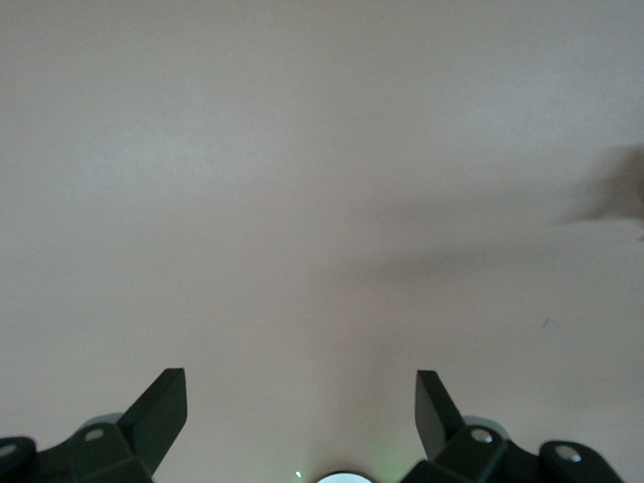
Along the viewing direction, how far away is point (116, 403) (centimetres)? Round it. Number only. 68
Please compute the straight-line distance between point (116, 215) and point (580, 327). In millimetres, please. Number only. 807
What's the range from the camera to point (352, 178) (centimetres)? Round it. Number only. 62
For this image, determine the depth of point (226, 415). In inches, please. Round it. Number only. 27
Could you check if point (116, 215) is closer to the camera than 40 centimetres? no
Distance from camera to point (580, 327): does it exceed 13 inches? yes
